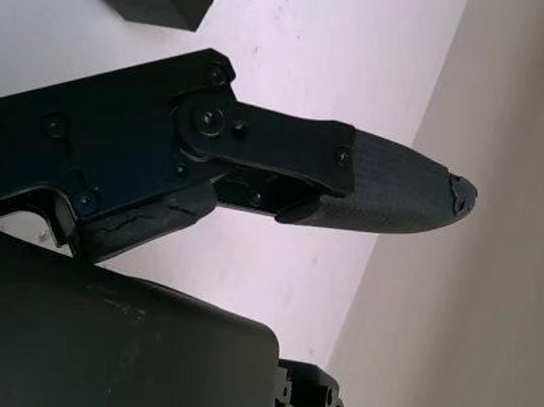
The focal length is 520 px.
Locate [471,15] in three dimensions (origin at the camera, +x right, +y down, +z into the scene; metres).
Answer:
(0.251, -0.238, 0.667)

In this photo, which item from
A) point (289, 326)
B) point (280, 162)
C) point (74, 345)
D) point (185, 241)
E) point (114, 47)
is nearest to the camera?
point (74, 345)

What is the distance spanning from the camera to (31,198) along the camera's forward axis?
73 mm

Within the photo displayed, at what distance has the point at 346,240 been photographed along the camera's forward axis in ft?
1.831

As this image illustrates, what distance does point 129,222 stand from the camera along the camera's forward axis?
8.2 centimetres

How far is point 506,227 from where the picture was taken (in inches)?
24.37

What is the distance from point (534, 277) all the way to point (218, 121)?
60.5cm

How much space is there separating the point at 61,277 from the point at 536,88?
68.4 centimetres

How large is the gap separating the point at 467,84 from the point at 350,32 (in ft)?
0.979

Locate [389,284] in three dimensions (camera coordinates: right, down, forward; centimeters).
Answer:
(14.0, 9.7, 63.6)

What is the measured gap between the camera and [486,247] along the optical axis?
2.038ft

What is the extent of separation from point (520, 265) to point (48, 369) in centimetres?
63.1

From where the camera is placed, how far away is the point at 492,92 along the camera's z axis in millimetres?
646

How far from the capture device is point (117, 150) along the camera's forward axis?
0.078 meters

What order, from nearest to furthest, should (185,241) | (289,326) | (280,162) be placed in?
(280,162) < (185,241) < (289,326)

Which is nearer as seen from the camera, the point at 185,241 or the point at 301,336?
the point at 185,241

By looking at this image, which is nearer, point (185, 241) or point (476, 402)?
point (185, 241)

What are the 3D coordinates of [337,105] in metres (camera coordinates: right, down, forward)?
(0.054, -0.081, 0.433)

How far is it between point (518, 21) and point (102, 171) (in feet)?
2.297

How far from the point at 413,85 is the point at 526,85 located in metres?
0.158

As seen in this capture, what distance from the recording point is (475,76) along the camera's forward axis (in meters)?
0.653

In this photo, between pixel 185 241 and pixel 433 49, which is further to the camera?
pixel 433 49

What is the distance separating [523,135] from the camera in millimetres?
631
